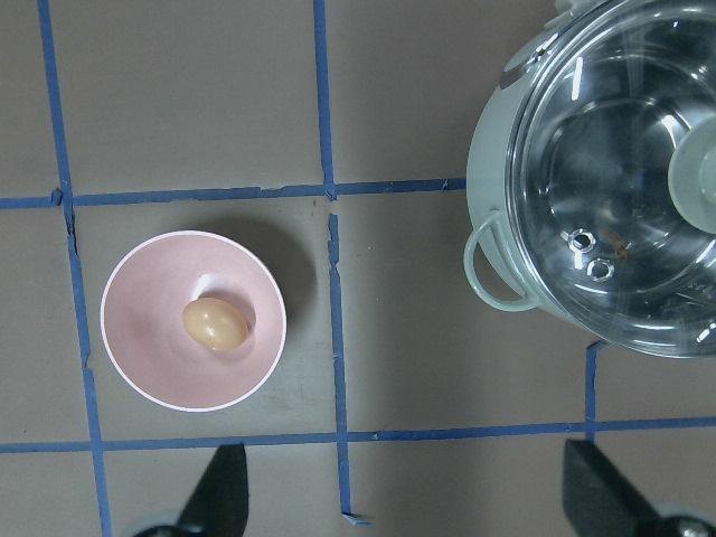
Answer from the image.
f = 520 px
Prompt: What would you say the width of the egg at column 215, row 323 is, in centimetres? Format: JSON
Response: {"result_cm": 6}

Prompt: Tell me how far it is between the bowl at column 140, row 363 and the pot at column 492, row 145. (in centimetres) Format: JSON
Response: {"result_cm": 34}

Prompt: Tell me which of the egg at column 215, row 323 and the pot at column 492, row 145 sits nearer to the lens. Format: JSON
Response: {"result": "pot"}

